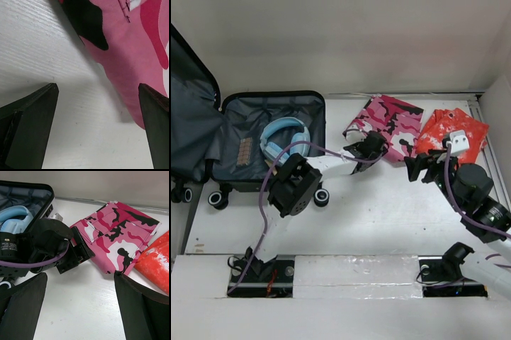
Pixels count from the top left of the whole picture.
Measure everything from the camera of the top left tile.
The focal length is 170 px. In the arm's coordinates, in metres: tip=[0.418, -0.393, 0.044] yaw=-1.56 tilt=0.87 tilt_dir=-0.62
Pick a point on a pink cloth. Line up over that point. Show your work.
Pink cloth: at (147, 26)
Where the gripper would land: (83, 79)
Gap right in the image ≈ 0.051 m
Gap up in the image ≈ 0.050 m
Image right, in the arm's axes = (cos(yaw), sin(yaw)) = (cos(-1.56), sin(-1.56)) = (0.011, -1.000)
Image up, in the arm's axes = (-sin(yaw), cos(yaw)) = (1.000, 0.011)
Move = gap right × image right + gap up × image up = 0.051 × (0.011, -1.000) + 0.050 × (1.000, 0.011) = (0.051, -0.050) m
Target = tip + move = (0.418, -0.393) + (0.051, -0.050) = (0.469, -0.443) m
Length of the move = √(0.051² + (-0.050)²) = 0.071 m
Lined up before moving (within 0.02 m)? 0.071 ≥ 0.02, so no
